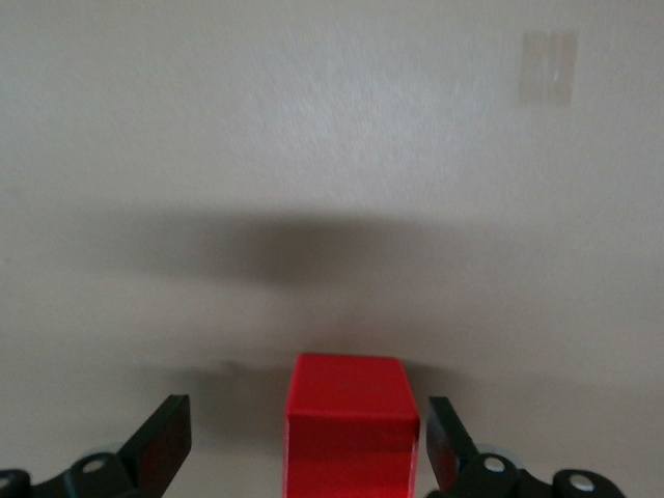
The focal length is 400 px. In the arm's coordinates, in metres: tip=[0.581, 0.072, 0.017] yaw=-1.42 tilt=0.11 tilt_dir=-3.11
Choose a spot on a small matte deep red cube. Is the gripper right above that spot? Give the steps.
Small matte deep red cube: pixel (352, 426)
Going straight down, the gripper lands at: (310, 405)
Gap right in the picture ≈ 0.017 m
Gap up in the picture ≈ 0.003 m
Picture right, in the arm's axes = (cos(yaw), sin(yaw)) = (cos(-1.42), sin(-1.42)) = (0.150, -0.989)
Picture up, in the arm's axes = (-sin(yaw), cos(yaw)) = (0.989, 0.150)
Move = gap right * picture right + gap up * picture up = 0.017 * (0.150, -0.989) + 0.003 * (0.989, 0.150) = (0.006, -0.016) m
Goal = tip + move = (0.581, 0.072) + (0.006, -0.016) = (0.587, 0.056) m
Distance to move = sqrt(0.006^2 + (-0.016)^2) = 0.017 m
Lined up (within 0.02 m)? 0.017 < 0.02, so yes
